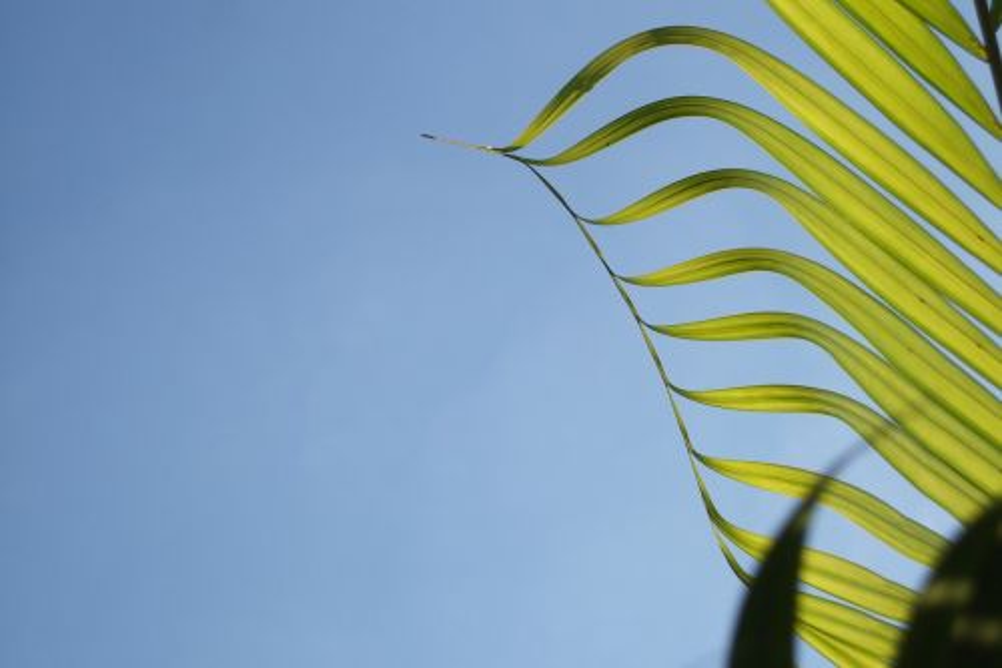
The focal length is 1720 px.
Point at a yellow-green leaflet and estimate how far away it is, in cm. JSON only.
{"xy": [866, 426], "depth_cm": 91.0}
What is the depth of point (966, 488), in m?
0.901
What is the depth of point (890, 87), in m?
0.956
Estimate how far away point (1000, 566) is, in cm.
53.7
